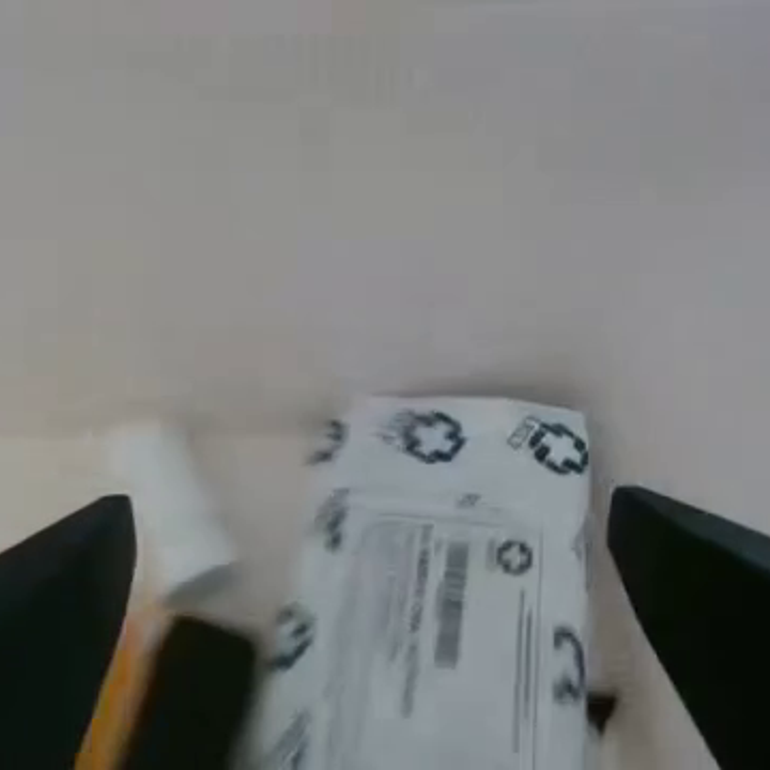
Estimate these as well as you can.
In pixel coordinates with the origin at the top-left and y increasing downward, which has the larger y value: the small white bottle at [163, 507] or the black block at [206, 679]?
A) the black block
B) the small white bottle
A
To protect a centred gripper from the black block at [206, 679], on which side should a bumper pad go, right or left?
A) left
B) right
A
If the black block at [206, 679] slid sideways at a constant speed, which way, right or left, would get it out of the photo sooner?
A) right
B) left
B
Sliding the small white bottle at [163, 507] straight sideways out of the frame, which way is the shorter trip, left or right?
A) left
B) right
A
